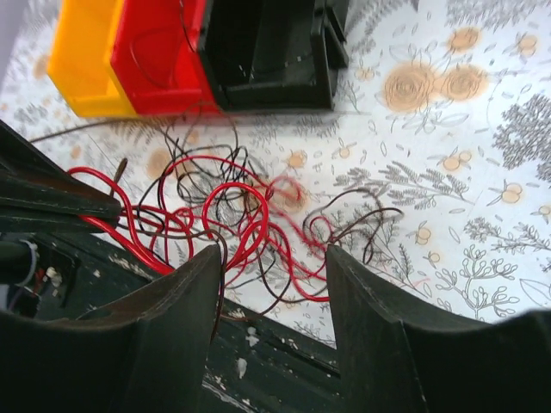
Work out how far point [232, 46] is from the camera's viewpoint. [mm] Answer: 333
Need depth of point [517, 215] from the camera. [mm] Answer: 243
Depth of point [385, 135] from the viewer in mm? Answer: 295
